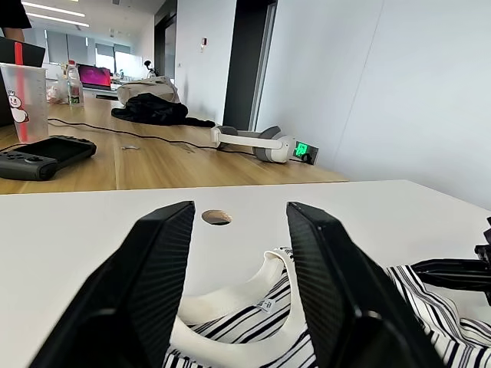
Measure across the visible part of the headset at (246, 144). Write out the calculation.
True size ≈ 28.7 cm
Opposite edges: (212, 144), (294, 144)
Apparent size = 294 - 212 = 82 px
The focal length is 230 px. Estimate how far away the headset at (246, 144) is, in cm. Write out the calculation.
Distance = focal length · true size / apparent size = 230 · 28.7 / 82 = 80.5 cm
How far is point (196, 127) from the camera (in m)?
1.173
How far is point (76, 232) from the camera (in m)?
0.280
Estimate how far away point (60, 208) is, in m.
0.319
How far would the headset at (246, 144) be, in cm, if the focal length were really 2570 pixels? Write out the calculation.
Distance = focal length · true size / apparent size = 2570 · 28.7 / 82 = 899.5 cm
